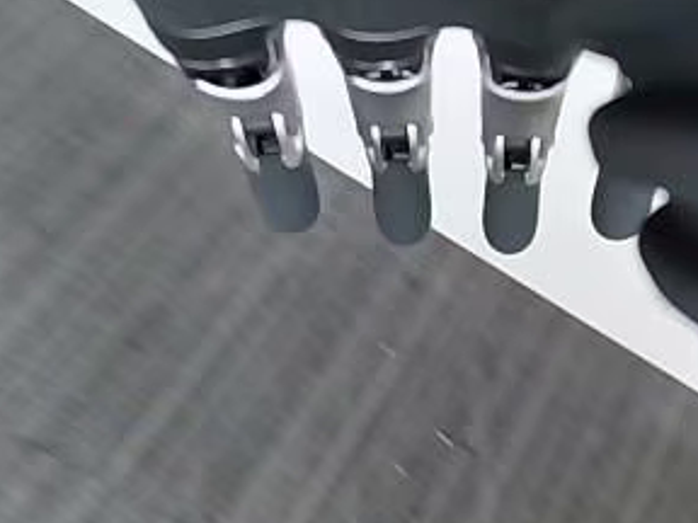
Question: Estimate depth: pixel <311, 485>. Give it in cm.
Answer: 68.8 centimetres

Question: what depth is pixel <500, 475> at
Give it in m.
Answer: 0.710 metres

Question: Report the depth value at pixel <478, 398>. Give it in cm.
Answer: 74.5 centimetres

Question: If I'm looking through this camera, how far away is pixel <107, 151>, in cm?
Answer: 81.3 centimetres

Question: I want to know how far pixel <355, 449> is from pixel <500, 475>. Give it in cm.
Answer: 14.5 centimetres

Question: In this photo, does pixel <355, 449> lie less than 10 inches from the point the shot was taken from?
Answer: No

